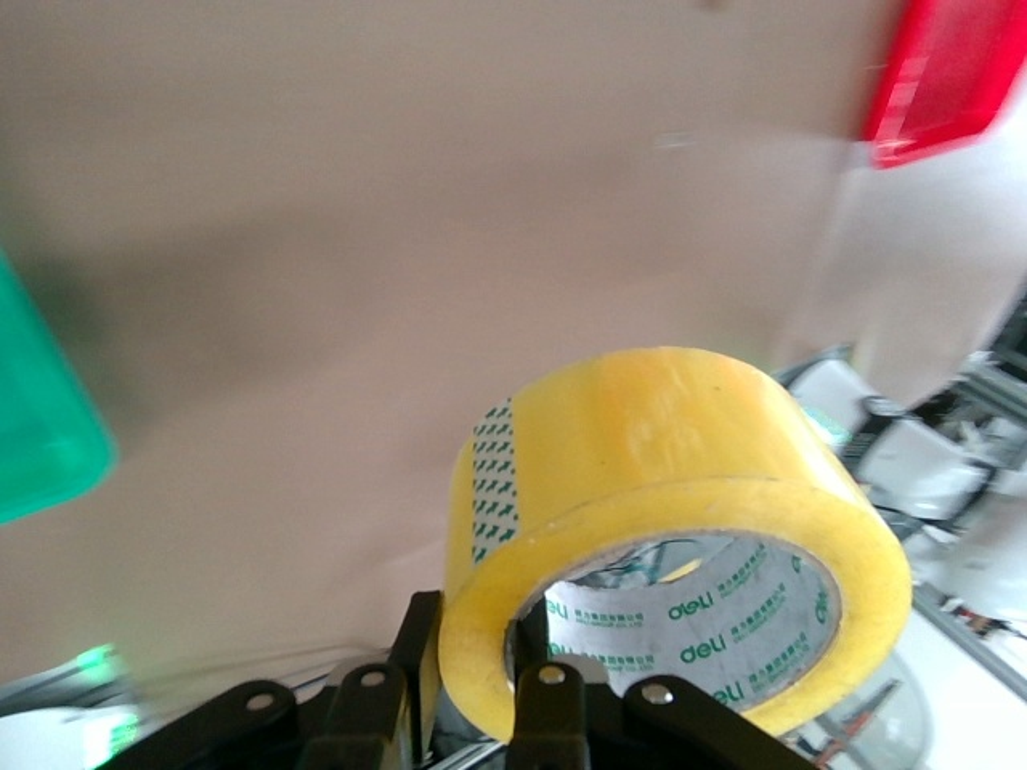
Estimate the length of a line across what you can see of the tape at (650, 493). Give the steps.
True span: about 9.7 cm
Opposite edges: (447, 546), (894, 538)
Span in the image = sqrt((894 - 447)^2 + (546 - 538)^2) = 447 px
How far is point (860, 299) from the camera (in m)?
0.93
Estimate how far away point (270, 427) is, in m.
0.50
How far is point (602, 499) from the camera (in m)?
0.12
